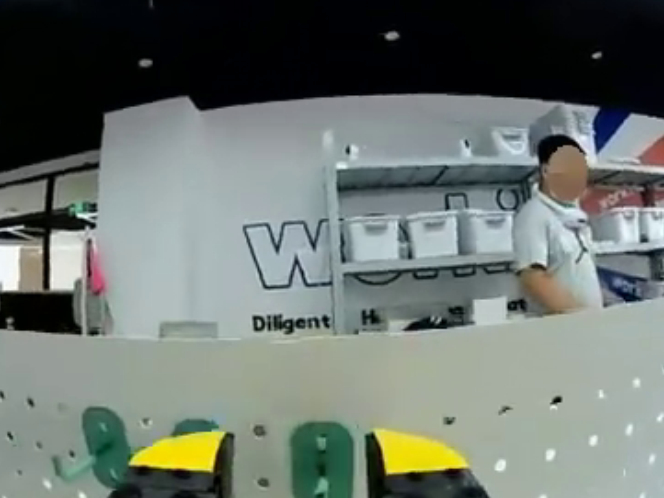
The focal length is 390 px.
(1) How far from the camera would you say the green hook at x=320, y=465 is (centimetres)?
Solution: about 14.2cm
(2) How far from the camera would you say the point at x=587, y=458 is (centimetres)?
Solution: about 13.8cm
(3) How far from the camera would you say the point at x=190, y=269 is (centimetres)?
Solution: about 254.1cm
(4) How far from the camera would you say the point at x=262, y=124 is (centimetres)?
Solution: about 275.0cm
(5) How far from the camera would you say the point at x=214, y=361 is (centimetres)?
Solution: about 14.6cm
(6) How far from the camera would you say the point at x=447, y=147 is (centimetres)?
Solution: about 272.0cm
